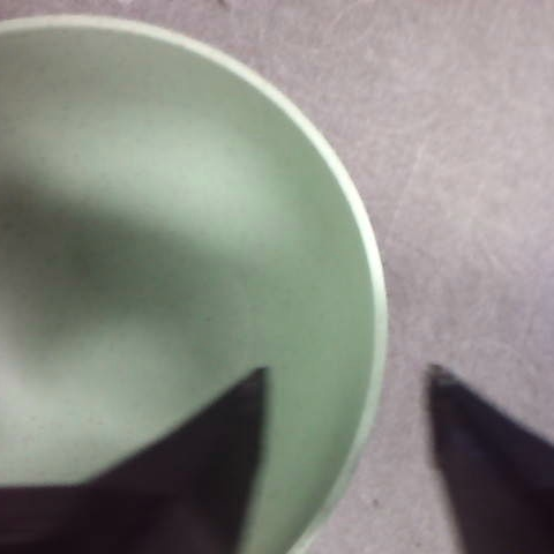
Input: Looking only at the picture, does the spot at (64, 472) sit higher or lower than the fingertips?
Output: In the picture, the spot at (64, 472) appears lower than the fingertips.
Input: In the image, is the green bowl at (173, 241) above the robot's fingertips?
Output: Yes.
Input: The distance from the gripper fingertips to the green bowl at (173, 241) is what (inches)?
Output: Around 5 in, I'd say.
